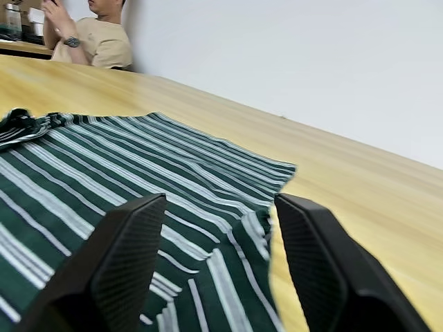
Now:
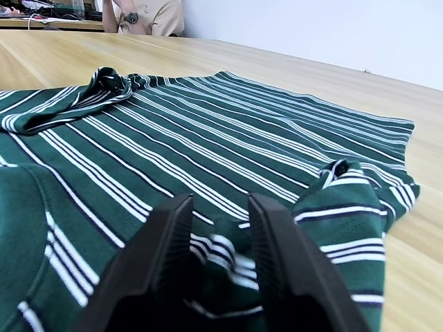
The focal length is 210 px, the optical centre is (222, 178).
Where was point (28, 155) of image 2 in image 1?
out of view
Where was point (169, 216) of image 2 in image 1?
on the gripper
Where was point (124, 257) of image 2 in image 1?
on the gripper
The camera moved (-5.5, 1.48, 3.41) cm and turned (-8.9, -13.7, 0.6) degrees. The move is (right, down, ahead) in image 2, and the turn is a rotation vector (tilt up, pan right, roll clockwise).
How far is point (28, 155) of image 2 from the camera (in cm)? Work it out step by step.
Match in image 1: out of view, so can't triangulate
Depth: about 15.5 cm
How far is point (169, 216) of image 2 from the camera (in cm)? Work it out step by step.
Match in image 1: it moves with the camera, so can't triangulate
Depth: about 7.6 cm
